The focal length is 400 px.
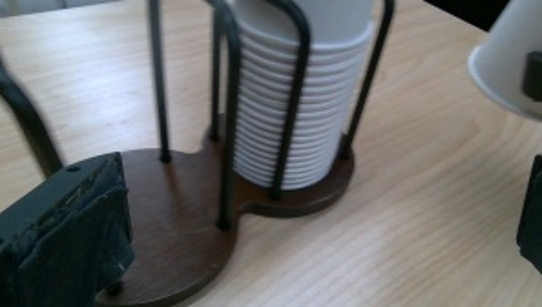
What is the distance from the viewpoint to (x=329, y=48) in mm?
184

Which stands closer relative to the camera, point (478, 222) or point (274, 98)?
point (274, 98)

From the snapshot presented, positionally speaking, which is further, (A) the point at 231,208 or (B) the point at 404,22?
(B) the point at 404,22

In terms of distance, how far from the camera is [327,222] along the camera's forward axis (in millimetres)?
248

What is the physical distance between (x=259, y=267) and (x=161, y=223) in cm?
5.9

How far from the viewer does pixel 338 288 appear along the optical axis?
8.42 inches

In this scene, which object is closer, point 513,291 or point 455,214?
point 513,291

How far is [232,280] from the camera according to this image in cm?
21.1

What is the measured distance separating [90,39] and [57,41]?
28 mm

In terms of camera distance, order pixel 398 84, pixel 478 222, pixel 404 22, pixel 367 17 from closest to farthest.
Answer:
pixel 367 17, pixel 478 222, pixel 398 84, pixel 404 22

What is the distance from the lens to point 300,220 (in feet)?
0.807

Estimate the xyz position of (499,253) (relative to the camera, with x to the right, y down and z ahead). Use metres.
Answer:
(0.144, 0.063, 0.243)

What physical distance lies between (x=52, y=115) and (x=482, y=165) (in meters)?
0.329

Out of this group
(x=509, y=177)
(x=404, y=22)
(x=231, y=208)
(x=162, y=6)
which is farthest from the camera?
(x=404, y=22)

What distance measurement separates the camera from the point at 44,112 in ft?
0.970

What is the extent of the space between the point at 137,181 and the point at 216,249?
0.067 m

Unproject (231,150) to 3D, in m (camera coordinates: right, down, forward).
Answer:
(-0.019, -0.001, 0.187)

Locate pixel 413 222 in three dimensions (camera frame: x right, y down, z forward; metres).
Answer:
(0.093, 0.045, 0.255)

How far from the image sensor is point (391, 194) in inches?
10.66

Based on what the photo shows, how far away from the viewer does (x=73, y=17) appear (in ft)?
1.342

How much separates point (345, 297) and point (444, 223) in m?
0.092

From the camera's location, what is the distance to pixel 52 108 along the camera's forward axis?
0.299 metres

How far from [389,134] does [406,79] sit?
0.321 feet
